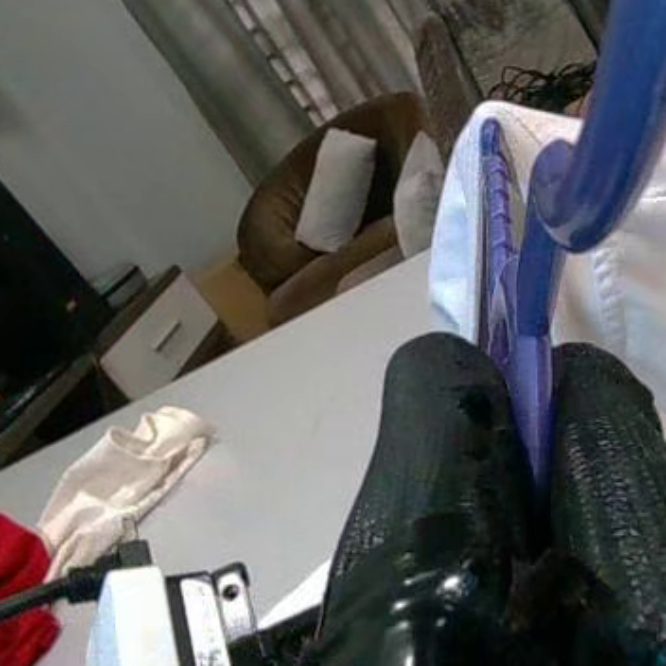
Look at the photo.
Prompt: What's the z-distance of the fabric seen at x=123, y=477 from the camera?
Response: The depth is 70.7 centimeters.

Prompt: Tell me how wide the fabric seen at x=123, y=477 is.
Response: I'd put it at 8.2 centimeters.

